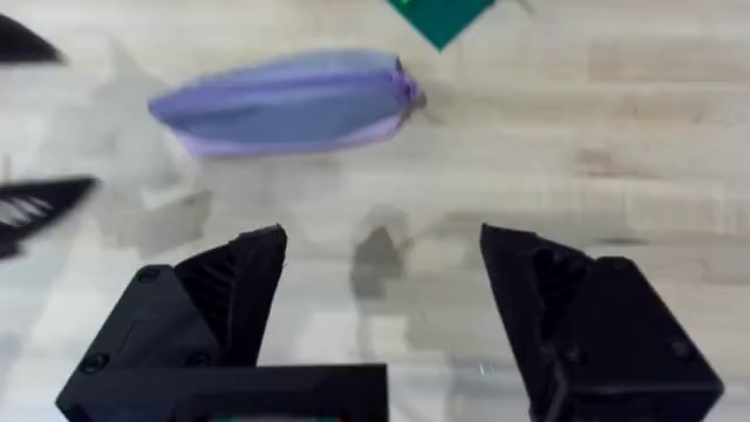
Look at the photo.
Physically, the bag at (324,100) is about 21 cm in length.
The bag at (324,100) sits 33 cm from the camera.
